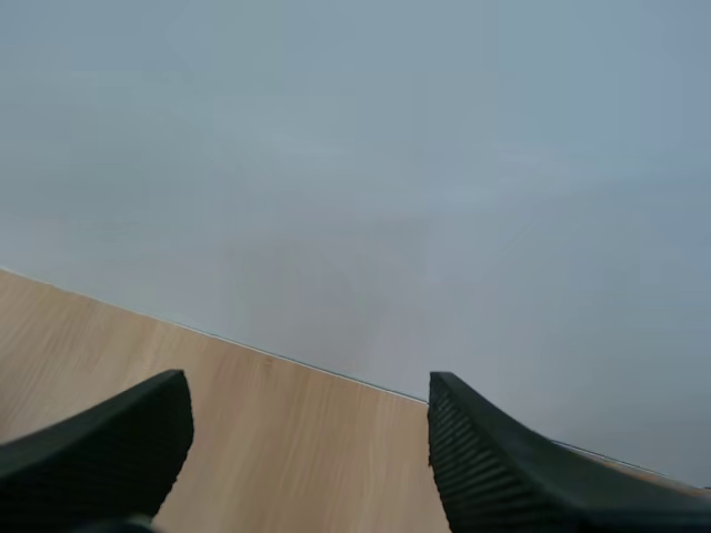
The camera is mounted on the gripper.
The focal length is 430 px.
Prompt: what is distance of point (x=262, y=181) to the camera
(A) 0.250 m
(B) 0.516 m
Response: A

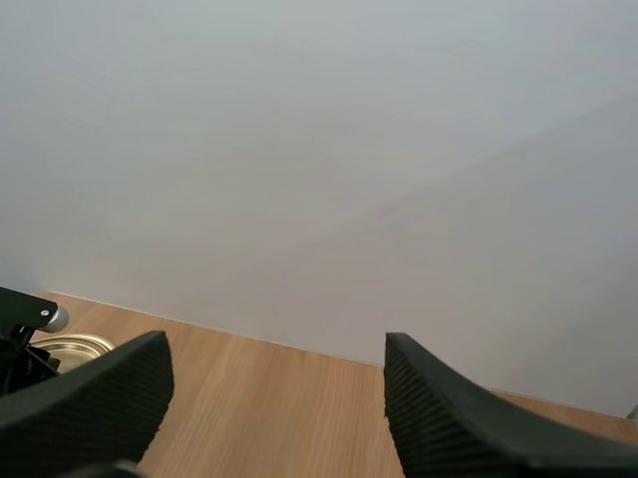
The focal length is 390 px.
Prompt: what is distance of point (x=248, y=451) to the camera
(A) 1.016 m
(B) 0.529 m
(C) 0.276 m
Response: B

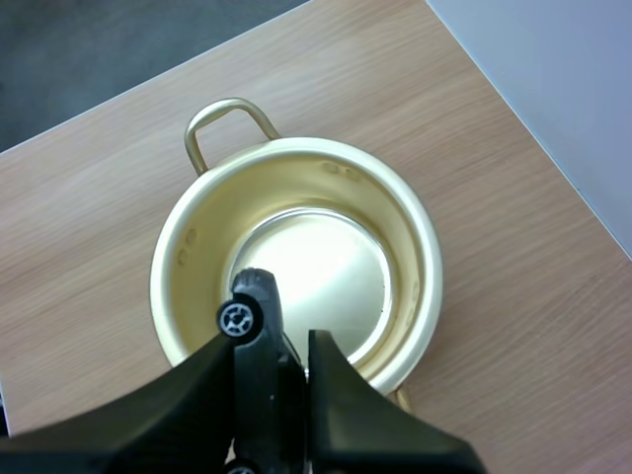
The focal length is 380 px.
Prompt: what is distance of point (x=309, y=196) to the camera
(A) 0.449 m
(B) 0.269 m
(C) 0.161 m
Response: B

